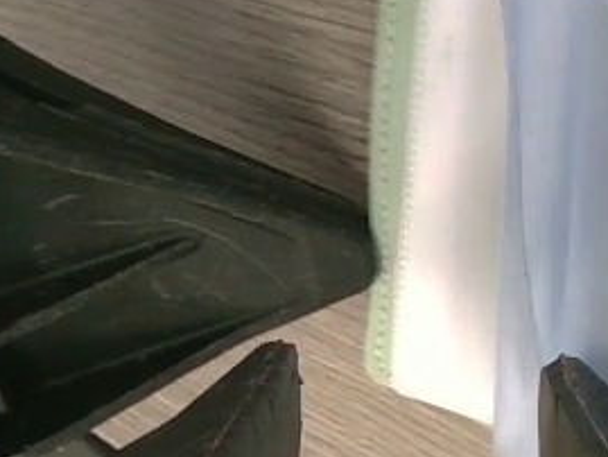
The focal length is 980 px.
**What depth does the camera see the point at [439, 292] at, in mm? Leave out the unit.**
187

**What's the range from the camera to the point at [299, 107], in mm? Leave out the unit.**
203

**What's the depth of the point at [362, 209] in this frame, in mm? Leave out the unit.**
199

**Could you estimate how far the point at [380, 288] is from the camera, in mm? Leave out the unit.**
200

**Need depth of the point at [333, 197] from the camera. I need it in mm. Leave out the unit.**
194

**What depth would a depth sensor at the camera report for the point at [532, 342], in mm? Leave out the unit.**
174

